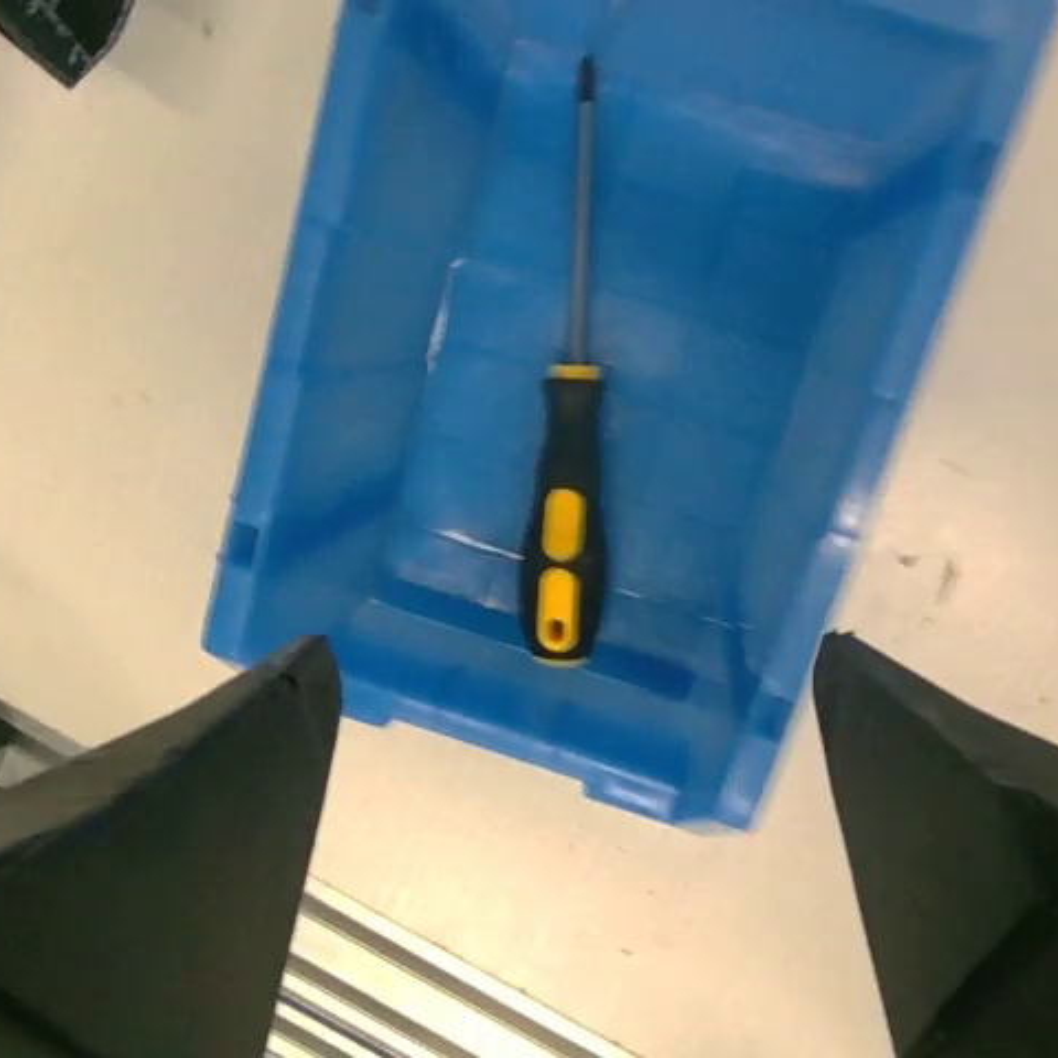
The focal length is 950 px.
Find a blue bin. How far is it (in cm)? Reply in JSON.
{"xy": [314, 375], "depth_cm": 24.3}
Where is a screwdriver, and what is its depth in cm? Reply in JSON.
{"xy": [563, 497], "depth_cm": 32.7}
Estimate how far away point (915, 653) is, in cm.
34.6
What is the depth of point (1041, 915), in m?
0.075
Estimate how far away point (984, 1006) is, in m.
0.086
